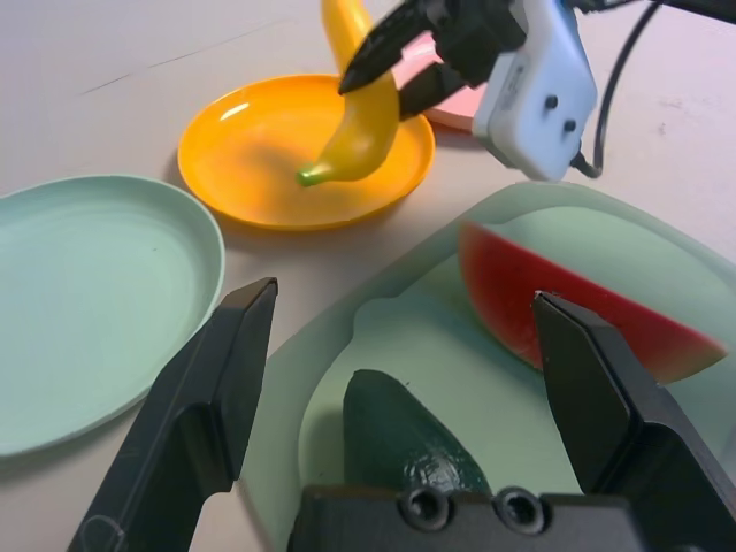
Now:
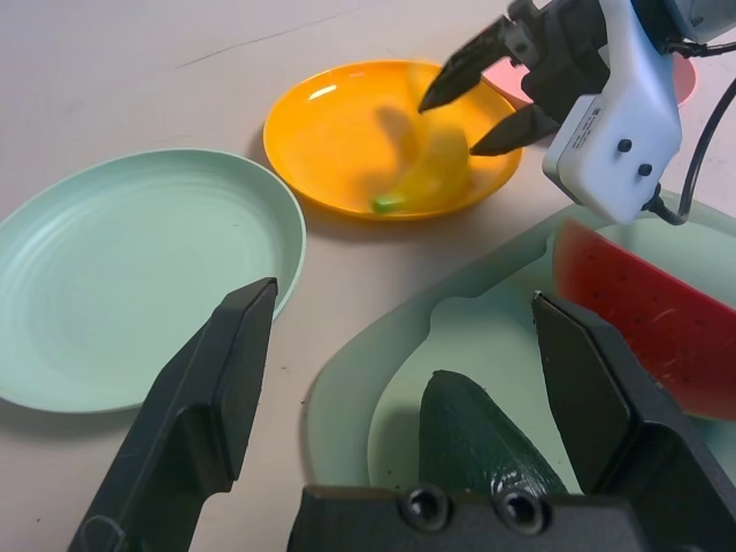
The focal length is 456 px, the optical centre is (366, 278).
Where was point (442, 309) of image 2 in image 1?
[362, 312]
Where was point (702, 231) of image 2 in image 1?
[590, 217]
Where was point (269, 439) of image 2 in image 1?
hidden
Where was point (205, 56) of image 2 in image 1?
[112, 80]
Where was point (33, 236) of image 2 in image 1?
out of view
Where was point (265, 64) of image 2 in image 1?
[175, 86]
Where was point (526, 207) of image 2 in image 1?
[435, 208]
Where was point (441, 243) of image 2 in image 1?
[358, 248]
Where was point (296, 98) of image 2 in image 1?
[208, 118]
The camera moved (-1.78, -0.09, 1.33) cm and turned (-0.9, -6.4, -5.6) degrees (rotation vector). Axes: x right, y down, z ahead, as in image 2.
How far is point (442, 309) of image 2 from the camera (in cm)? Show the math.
Same point in image 1: (362, 312)
Lens distortion: small
With the camera's turn undone = (362, 312) rotated by (0.9, 6.4, 5.6) degrees = (410, 307)
Shift in x = 410 − 442 = -32 px
Pixels from centre = 410 − 366 = 44 px
Depth = (focal length × move right − pixels from centre × move ahead) ÷ shift = (456 × (-1.78) − 44 × 1.33) ÷ (-32) = (-811.68 − 58.52) ÷ (-32) = -870.2 ÷ (-32) = 27.2 cm
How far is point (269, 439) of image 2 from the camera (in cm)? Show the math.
Same point in image 1: hidden, so can't triangulate
Depth ≈ 23.6 cm
